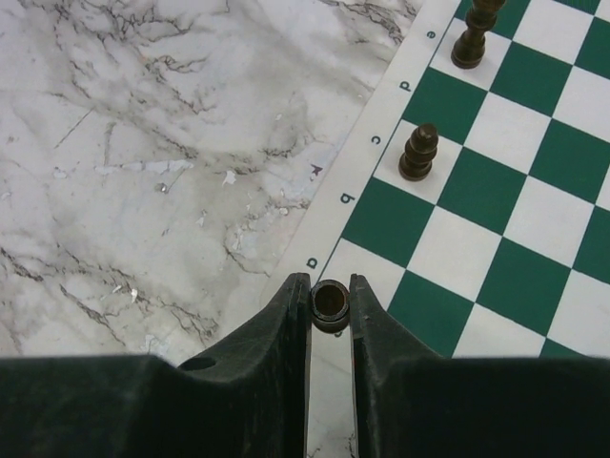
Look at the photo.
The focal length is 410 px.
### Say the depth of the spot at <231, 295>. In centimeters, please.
21.2 centimeters

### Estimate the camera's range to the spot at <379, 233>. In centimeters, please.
21.0 centimeters

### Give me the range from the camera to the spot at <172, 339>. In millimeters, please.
210 millimeters

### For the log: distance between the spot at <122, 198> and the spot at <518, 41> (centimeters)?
24.0 centimeters

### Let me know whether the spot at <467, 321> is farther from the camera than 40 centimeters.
No

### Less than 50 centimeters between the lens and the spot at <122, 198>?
Yes

